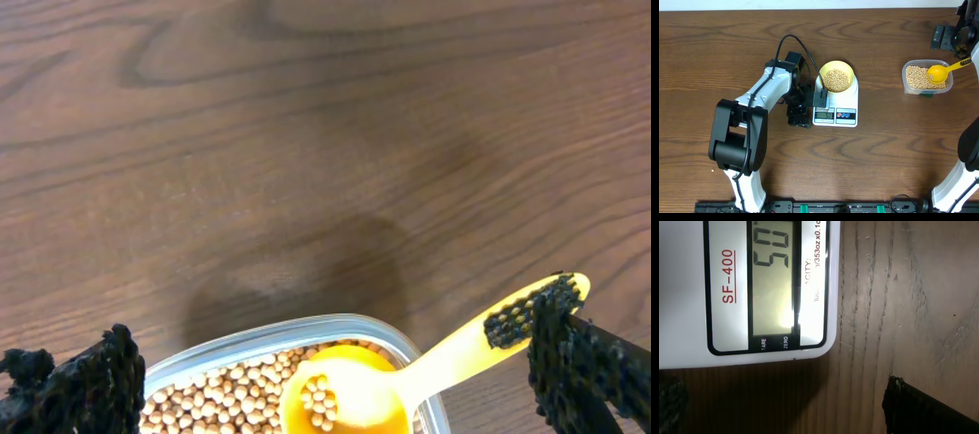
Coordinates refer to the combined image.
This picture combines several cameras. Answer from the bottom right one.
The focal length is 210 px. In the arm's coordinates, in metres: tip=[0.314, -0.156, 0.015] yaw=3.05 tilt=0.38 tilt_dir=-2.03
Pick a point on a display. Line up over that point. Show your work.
Display: pixel (773, 277)
Going straight down, the gripper lands at: (779, 370)
Offset right in the image ≈ -0.006 m
Offset up in the image ≈ 0.052 m
Image right, in the arm's axes = (cos(yaw), sin(yaw)) = (cos(3.05), sin(3.05)) = (-0.996, 0.091)
Image up, in the arm's axes = (-sin(yaw), cos(yaw)) = (-0.091, -0.996)
Move = offset right * image right + offset up * image up = -0.006 * (-0.996, 0.091) + 0.052 * (-0.091, -0.996) = (0.001, -0.052) m
New position = tip + move = (0.314, -0.156) + (0.001, -0.052) = (0.315, -0.208) m
Length of the move = sqrt(0.001^2 + (-0.052)^2) = 0.052 m
Already lined up (within 0.02 m)? 0.052 >= 0.02, so no
